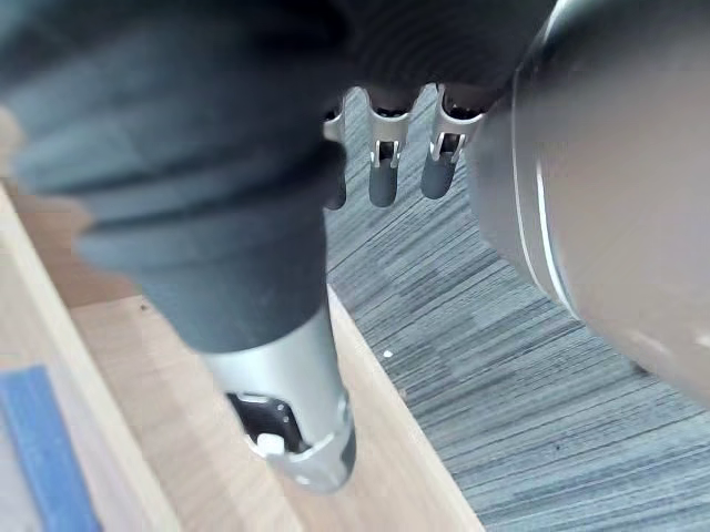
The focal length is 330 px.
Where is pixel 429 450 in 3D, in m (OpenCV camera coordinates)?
(0.163, 0.332, 0.651)

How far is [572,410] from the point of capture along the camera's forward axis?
551 mm

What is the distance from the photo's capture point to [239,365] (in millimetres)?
61

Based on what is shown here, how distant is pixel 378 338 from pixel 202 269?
2.144ft

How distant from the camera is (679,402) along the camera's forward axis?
1.596 feet

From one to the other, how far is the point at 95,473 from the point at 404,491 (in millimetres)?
522

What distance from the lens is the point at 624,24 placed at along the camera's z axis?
6.3 cm

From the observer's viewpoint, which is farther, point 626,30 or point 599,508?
point 599,508

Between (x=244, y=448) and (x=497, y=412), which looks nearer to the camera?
(x=497, y=412)

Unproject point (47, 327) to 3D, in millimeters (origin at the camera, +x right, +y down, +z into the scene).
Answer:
(-277, 45, 314)

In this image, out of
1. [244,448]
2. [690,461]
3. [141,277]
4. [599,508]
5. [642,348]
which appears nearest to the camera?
[141,277]

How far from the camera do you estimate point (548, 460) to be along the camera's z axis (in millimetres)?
579

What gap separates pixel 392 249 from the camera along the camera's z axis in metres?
0.65

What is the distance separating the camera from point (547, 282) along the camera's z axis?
102mm

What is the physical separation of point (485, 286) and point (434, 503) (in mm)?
409

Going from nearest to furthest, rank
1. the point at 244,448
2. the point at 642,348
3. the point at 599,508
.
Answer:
the point at 642,348 → the point at 599,508 → the point at 244,448

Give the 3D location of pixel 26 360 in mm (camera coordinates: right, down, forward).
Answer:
(-320, 82, 337)

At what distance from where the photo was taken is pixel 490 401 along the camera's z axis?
60.8 centimetres

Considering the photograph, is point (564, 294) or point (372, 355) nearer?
point (564, 294)

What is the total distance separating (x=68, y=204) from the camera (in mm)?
419

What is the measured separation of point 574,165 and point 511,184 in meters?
0.03

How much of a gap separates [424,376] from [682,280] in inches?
24.74

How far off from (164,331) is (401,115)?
79.1 centimetres
